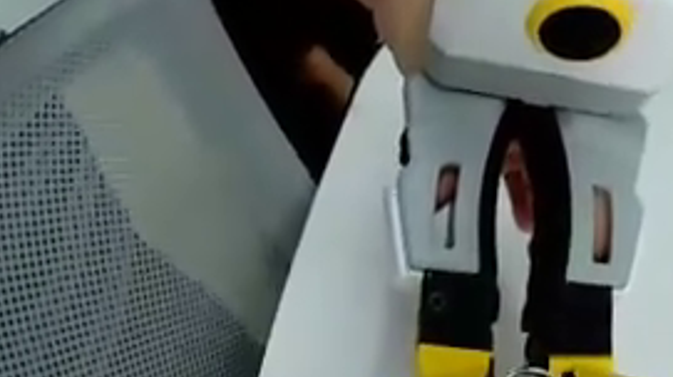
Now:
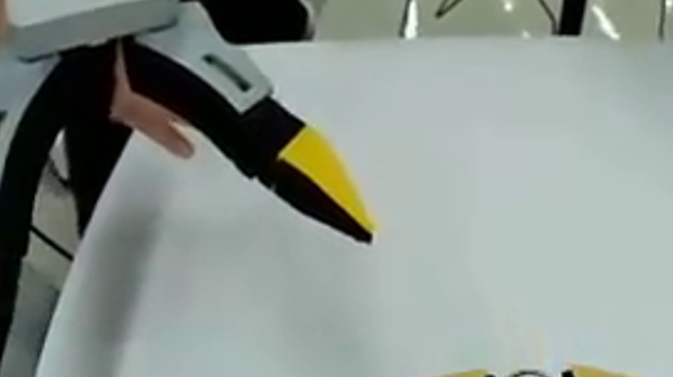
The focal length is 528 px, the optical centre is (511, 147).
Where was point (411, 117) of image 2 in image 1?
hidden
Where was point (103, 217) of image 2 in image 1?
[355, 124]
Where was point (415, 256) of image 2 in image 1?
[643, 192]
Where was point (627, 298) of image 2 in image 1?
out of view
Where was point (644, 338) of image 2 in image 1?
out of view
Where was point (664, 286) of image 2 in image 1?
out of view
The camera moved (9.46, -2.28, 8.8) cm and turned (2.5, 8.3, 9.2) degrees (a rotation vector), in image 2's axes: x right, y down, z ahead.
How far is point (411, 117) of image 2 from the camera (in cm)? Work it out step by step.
Match in image 1: hidden, so can't triangulate
Depth ≈ 37.2 cm
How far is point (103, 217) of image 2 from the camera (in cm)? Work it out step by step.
Match in image 1: (355, 124)
Lens distortion: too large to triangulate
Depth ≈ 25.6 cm
